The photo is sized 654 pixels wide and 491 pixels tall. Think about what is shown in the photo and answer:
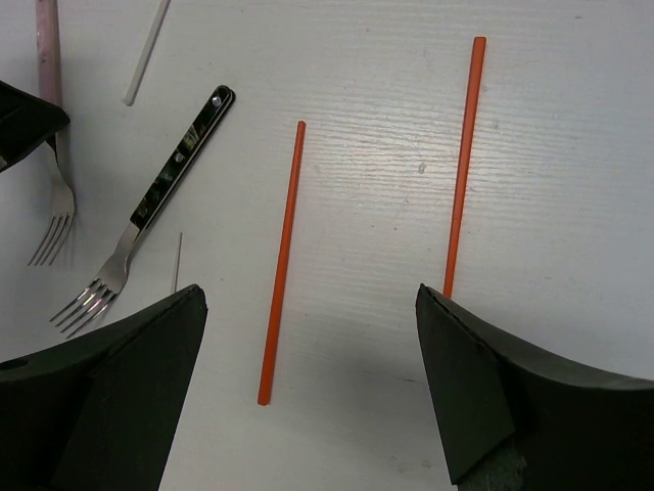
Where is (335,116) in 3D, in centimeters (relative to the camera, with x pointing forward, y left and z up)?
(25.2, -0.5, 8.5)

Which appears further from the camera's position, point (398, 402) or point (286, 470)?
point (286, 470)

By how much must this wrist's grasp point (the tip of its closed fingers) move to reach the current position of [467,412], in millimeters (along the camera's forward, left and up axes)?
(-53, -40, -22)

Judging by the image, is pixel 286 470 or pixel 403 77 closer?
pixel 403 77

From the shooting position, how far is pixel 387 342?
24.9 centimetres

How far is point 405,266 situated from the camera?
244mm

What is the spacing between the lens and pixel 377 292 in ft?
0.818

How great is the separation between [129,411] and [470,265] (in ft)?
0.638

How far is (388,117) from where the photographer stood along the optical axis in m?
0.243

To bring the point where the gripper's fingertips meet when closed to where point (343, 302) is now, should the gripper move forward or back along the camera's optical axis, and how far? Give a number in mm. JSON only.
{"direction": "forward", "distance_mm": 106}

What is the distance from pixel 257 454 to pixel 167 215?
0.590 feet

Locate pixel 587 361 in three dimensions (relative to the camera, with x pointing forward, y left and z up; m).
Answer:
(0.219, -0.144, -0.061)

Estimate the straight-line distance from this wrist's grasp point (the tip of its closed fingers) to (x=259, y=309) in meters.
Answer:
0.130

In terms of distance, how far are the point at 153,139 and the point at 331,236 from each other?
15.0cm

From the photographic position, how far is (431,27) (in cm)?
23.5

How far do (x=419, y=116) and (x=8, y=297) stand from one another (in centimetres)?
35.6

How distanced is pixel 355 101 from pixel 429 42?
55 mm

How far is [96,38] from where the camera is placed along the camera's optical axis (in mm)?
298

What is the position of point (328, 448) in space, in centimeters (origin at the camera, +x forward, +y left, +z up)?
(26.2, -0.1, -12.9)

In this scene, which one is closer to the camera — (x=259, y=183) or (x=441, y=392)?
(x=441, y=392)

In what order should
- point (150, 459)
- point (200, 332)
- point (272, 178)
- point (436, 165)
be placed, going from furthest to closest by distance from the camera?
point (272, 178)
point (436, 165)
point (200, 332)
point (150, 459)

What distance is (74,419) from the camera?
7.2 centimetres

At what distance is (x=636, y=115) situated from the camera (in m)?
0.209

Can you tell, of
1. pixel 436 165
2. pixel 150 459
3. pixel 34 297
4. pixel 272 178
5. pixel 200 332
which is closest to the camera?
pixel 150 459

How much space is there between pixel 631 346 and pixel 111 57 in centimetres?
38.7

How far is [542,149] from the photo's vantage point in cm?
22.1

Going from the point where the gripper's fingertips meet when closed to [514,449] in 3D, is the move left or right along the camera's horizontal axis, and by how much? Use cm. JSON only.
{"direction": "right", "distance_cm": 4.1}
